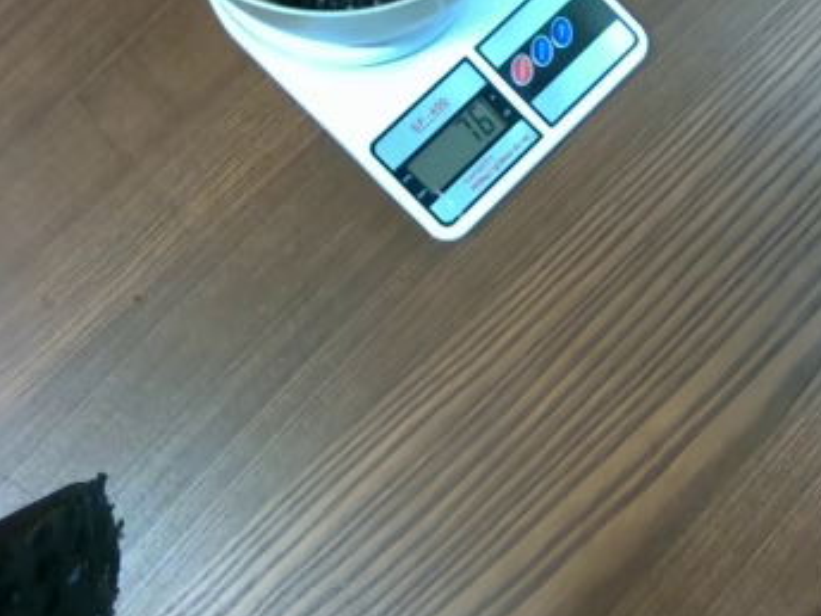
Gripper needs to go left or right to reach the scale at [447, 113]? left
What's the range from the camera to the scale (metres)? 0.376
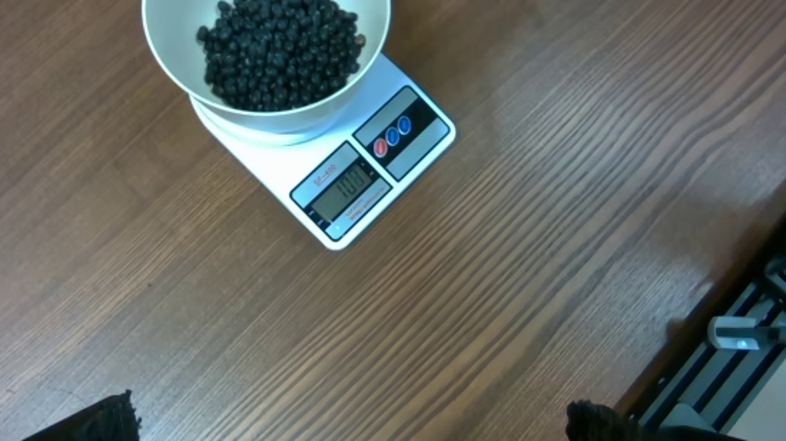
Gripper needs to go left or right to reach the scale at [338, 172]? left
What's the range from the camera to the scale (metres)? 0.376
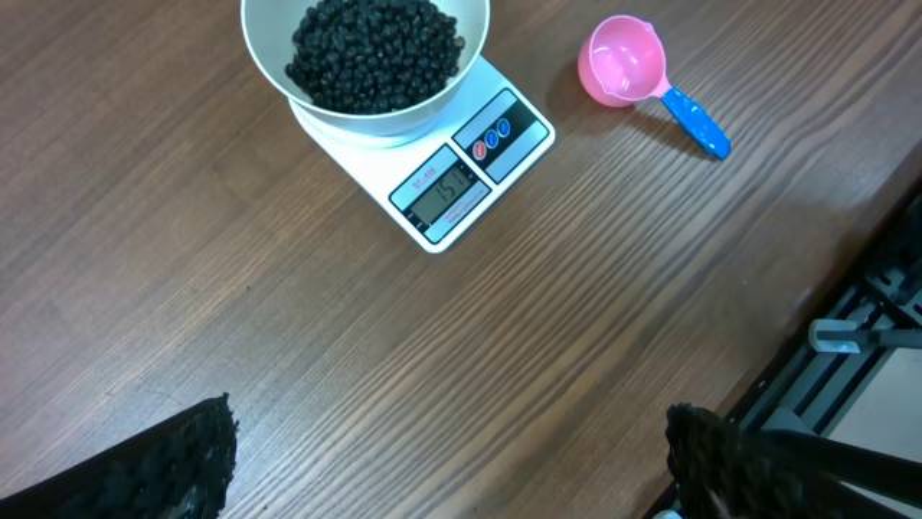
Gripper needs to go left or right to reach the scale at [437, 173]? left
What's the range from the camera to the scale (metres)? 0.381
